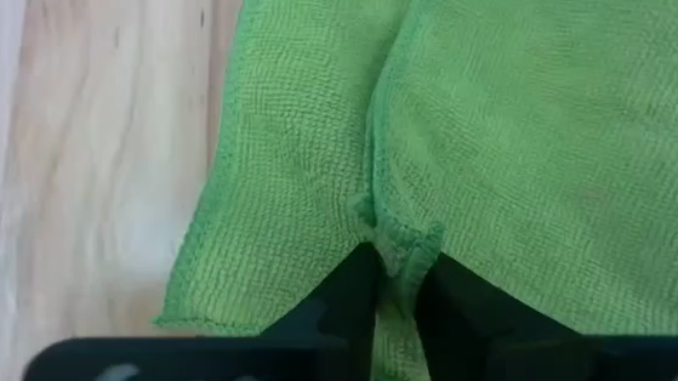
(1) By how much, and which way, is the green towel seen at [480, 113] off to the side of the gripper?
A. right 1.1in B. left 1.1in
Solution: A. right 1.1in
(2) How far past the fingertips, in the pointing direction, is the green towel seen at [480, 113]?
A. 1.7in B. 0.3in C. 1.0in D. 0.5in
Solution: C. 1.0in
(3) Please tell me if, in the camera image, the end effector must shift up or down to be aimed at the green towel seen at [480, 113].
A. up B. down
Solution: A. up
